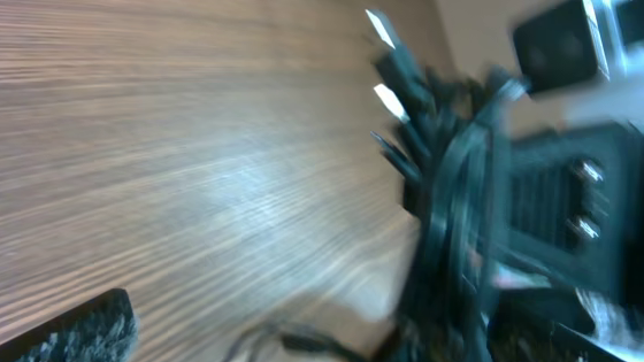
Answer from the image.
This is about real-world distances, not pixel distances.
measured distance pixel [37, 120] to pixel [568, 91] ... 30.5 centimeters.
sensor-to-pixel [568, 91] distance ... 17.1 centimeters.
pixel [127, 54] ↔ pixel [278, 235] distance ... 20.6 centimeters.
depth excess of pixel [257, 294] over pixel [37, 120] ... 10.0 centimeters.
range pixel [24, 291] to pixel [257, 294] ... 17.3 centimeters.
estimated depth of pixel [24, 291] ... 21.5 centimeters.
